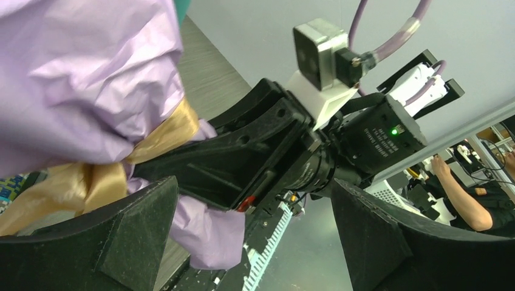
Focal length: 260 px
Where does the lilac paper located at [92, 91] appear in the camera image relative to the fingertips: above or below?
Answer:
Above
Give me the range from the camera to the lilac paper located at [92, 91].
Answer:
11.3 cm
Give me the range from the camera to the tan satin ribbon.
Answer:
14.6 cm
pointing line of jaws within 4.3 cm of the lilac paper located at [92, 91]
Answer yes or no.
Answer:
No
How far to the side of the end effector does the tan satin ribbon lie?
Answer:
Left: 9.5 cm
